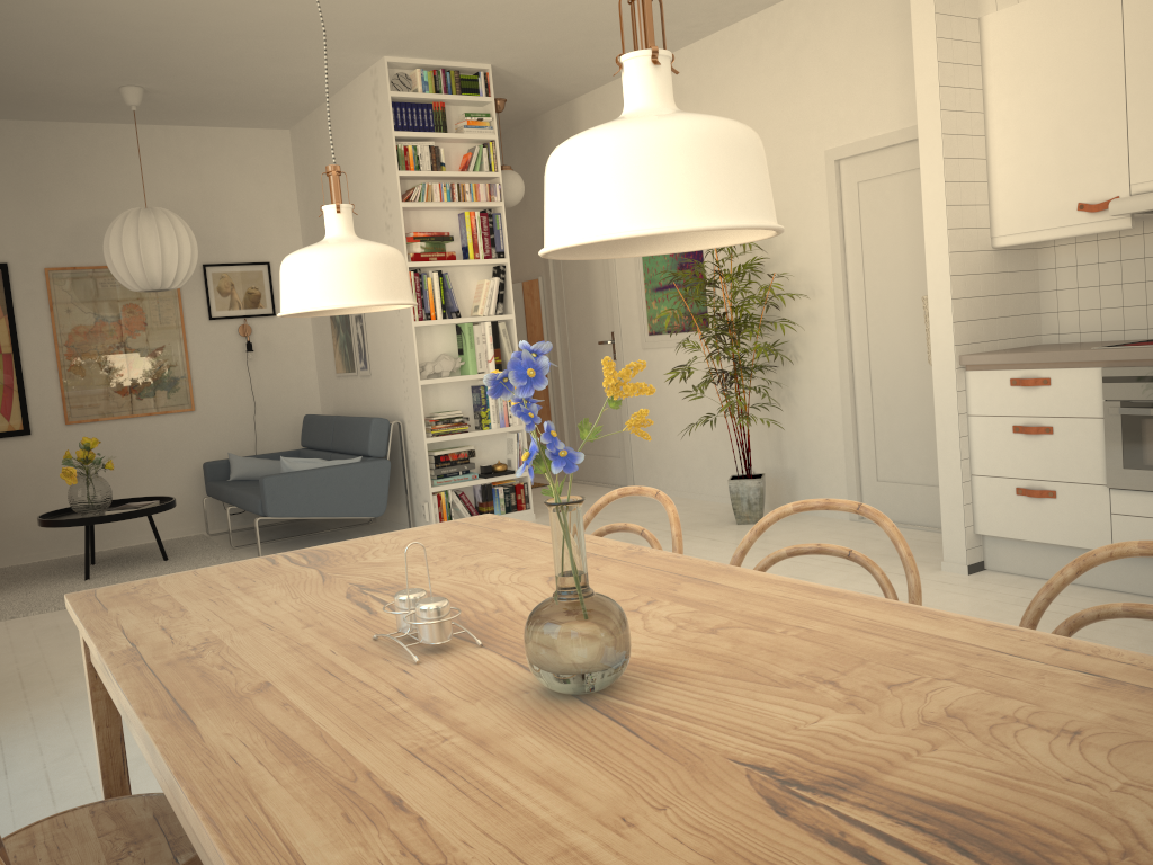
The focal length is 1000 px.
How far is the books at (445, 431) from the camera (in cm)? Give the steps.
Opposite edges: (427, 434), (469, 430)
Physical span ~ 26.6 cm
Apparent span = sqrt((469 - 427)**2 + (434 - 430)**2) = 42 px
Distance from the camera = focal length * physical span / apparent span = 1000 * 26.6 / 42 = 633.3 cm
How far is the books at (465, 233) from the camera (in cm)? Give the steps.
Opposite edges: (463, 212), (468, 259)
Physical span ~ 30.1 cm
Apparent span = sqrt((468 - 463)**2 + (259 - 212)**2) = 47 px
Distance from the camera = focal length * physical span / apparent span = 1000 * 30.1 / 47 = 640.4 cm
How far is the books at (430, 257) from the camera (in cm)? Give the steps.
Opposite edges: (409, 257), (456, 256)
Physical span ~ 29.2 cm
Apparent span = sqrt((456 - 409)**2 + (257 - 256)**2) = 47 px
Distance from the camera = focal length * physical span / apparent span = 1000 * 29.2 / 47 = 621.3 cm
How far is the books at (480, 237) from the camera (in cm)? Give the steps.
Opposite edges: (476, 211), (482, 258)
Physical span ~ 30.5 cm
Apparent span = sqrt((482 - 476)**2 + (258 - 211)**2) = 47 px
Distance from the camera = focal length * physical span / apparent span = 1000 * 30.5 / 47 = 648.9 cm
